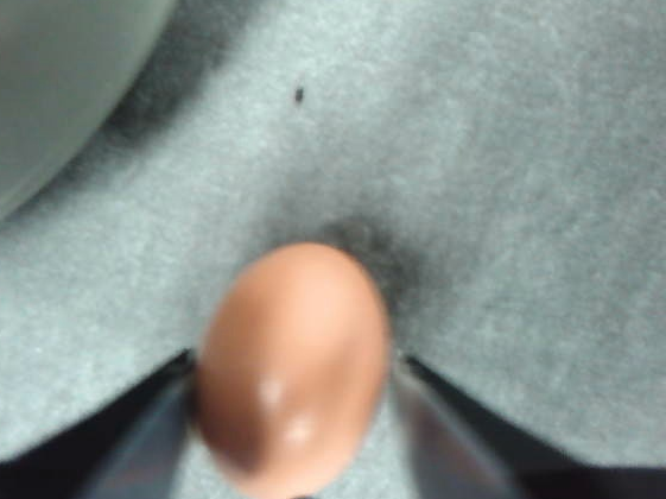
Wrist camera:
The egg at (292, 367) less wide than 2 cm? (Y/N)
N
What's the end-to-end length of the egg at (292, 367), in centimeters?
around 5.6 cm
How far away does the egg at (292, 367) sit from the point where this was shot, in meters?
I'd say 0.105 m.
